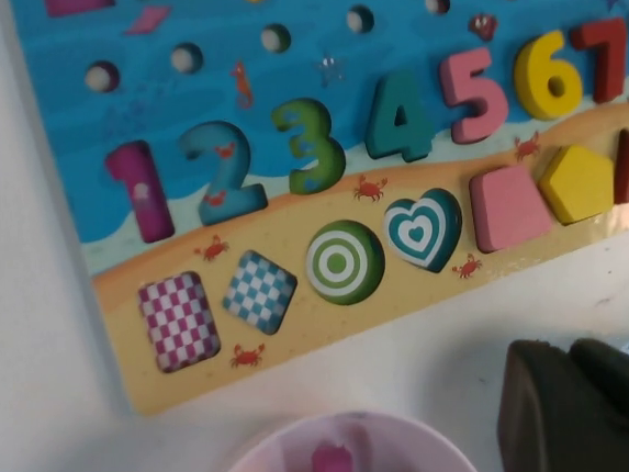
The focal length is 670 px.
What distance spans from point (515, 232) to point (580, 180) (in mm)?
42

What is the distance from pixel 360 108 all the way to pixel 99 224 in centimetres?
12.0

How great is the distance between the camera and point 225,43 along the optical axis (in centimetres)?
28.0

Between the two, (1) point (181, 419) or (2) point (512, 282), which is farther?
(2) point (512, 282)

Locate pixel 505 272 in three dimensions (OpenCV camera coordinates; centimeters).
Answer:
(8.7, 1.7, 30.4)

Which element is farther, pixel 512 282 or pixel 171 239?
pixel 512 282

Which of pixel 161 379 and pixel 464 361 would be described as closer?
pixel 161 379

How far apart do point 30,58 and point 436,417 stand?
0.720ft

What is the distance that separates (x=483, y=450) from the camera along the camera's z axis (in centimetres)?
29.1

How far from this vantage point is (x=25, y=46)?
0.26 metres

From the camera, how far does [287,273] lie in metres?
0.28

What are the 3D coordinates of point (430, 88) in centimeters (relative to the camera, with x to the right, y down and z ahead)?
(5.2, -6.6, 30.3)

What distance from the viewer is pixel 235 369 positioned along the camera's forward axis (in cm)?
26.6

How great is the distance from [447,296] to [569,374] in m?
0.20

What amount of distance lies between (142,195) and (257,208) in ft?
0.15

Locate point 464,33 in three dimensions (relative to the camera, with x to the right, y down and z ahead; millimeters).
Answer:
(69, -93, 311)

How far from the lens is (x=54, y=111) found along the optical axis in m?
0.26

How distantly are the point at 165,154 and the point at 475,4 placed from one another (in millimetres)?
160

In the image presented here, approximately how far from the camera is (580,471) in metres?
0.07

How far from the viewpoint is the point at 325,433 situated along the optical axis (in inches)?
10.44

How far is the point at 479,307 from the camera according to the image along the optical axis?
300mm
